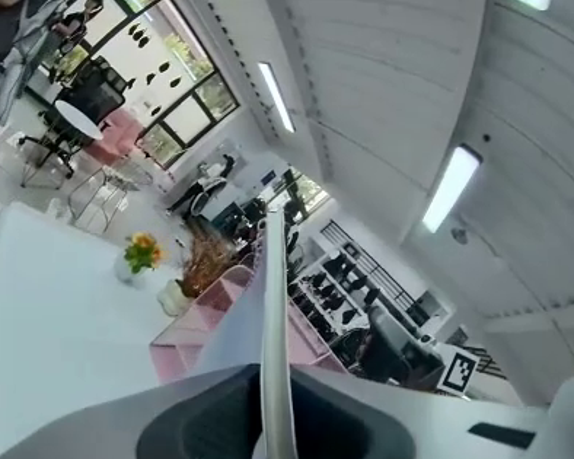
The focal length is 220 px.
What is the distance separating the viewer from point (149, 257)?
48.1 cm

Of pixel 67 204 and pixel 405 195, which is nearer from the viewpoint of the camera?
pixel 67 204

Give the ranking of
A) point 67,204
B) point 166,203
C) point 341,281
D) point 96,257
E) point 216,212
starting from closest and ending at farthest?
point 96,257, point 67,204, point 341,281, point 166,203, point 216,212

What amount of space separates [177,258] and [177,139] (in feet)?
9.412

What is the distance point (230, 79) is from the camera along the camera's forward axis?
4.060 meters

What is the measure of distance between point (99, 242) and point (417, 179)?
9.660ft

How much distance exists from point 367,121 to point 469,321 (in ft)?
10.980

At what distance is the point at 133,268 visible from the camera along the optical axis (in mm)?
468

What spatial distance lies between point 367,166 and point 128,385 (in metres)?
3.507

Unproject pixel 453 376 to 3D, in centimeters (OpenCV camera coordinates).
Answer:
(24.0, 19.5, 22.6)

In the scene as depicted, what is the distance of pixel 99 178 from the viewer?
7.593 feet

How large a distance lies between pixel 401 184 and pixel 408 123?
3.193 ft

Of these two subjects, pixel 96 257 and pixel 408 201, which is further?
pixel 408 201

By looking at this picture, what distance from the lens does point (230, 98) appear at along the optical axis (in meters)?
4.406

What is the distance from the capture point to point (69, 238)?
402 millimetres

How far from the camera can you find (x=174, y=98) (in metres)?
3.675

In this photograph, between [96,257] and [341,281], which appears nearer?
[96,257]

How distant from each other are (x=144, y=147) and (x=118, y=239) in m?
2.839

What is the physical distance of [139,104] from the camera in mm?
2917

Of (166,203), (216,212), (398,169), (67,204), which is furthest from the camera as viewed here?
(216,212)

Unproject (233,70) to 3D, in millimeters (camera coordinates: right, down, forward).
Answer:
(-973, -3156, 3850)

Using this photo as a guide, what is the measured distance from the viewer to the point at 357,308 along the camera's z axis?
9.584 ft

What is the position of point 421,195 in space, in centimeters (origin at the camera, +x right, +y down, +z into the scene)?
(166.3, -44.9, 254.0)
